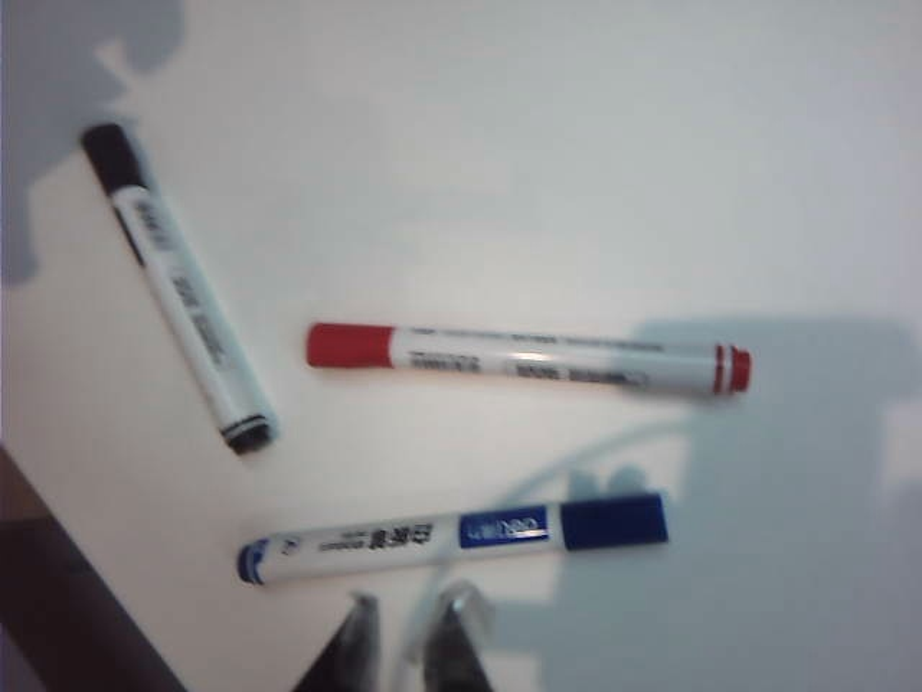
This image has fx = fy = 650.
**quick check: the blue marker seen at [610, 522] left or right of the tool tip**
right

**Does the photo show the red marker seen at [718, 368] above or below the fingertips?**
above

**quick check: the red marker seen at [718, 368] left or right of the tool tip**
right

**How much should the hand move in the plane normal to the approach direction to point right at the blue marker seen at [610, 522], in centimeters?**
right: 5.0; down: 7.0

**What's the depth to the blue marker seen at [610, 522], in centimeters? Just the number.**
20.2

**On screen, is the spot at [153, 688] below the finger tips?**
yes

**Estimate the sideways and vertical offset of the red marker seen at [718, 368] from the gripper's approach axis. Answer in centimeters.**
right: 8.2; down: 2.8

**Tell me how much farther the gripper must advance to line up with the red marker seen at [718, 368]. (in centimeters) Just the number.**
10.5

